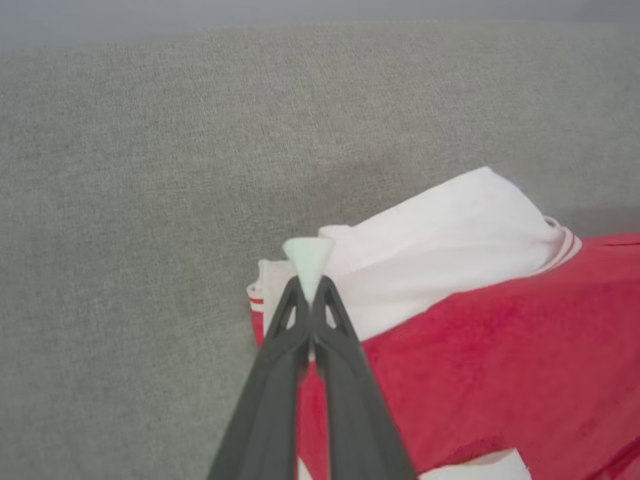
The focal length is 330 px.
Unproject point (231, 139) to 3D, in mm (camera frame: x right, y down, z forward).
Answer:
(-53, -61, 195)

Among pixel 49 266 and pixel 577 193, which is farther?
pixel 577 193

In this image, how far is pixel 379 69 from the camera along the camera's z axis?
22.4 centimetres

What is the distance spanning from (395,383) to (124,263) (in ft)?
0.545

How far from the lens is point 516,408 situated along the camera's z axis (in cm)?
20.2

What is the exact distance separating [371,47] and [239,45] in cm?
9.3

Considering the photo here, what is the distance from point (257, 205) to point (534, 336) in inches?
7.68

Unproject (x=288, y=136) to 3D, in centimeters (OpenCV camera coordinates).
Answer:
(-2.0, -6.5, 20.1)

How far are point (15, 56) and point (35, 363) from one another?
0.598ft

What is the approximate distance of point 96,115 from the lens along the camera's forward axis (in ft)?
0.607

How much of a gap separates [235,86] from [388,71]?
10.6 cm

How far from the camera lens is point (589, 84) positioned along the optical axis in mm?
264

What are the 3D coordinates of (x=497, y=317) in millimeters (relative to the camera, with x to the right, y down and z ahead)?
(112, 49, 208)

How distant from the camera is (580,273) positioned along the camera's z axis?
8.78 inches

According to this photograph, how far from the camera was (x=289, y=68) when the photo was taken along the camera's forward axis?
0.695 ft

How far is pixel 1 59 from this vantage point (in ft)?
0.600

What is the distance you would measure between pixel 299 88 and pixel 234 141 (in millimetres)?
57

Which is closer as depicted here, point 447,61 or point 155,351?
point 155,351

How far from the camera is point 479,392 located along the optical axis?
19.9 centimetres

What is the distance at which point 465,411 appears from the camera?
0.645 ft
